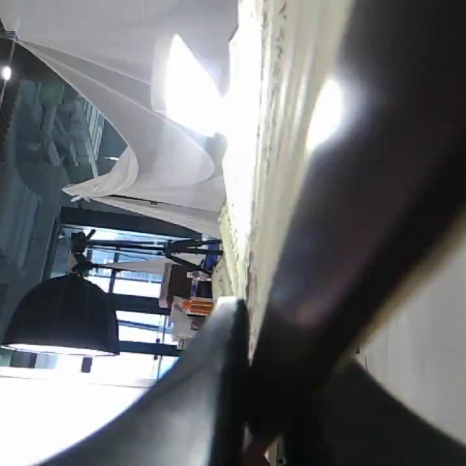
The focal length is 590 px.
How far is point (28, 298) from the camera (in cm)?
424.6
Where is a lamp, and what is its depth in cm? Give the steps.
Location: (62, 324)
Endpoints: (16, 310), (115, 317)
Span in the image = sqrt((115 - 16)^2 + (317 - 310)^2) = 99 px
Physical span ≈ 67.3 cm
Depth = focal length * physical span / span in the image = 590 * 67.3 / 99 = 401.1 cm
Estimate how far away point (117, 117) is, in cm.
243.6
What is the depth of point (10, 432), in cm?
408.6
